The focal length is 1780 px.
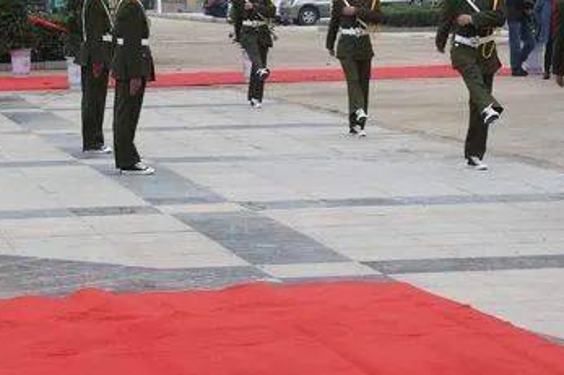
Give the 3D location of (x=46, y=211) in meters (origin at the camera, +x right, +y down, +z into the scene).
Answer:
(-1.66, 0.17, 12.59)

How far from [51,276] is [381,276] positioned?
183cm

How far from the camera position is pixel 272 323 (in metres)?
8.23

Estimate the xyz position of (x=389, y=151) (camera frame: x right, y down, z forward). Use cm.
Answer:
(101, -34, 1666)

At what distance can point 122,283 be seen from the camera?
9709 millimetres

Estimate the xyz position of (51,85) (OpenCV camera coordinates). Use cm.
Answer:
(-338, -150, 2611)

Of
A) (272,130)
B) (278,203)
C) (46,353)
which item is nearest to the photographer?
(46,353)

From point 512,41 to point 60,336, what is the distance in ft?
67.2

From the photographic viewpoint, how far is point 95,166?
15.6 m

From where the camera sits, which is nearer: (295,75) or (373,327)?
(373,327)

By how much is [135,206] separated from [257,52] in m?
9.25

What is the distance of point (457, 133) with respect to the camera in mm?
18515

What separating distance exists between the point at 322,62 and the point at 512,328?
83.1 ft

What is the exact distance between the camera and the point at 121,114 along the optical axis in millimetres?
14973

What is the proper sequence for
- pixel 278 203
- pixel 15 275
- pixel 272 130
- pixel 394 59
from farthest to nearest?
pixel 394 59
pixel 272 130
pixel 278 203
pixel 15 275

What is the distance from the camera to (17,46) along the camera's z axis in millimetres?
29161

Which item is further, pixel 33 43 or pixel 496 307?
pixel 33 43

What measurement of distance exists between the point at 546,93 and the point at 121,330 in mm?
16752

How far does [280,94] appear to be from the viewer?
24.7 metres

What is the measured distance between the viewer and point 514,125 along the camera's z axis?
63.5 ft

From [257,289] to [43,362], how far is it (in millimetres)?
1982

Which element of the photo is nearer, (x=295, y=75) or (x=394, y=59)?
(x=295, y=75)

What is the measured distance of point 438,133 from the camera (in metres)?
18.5
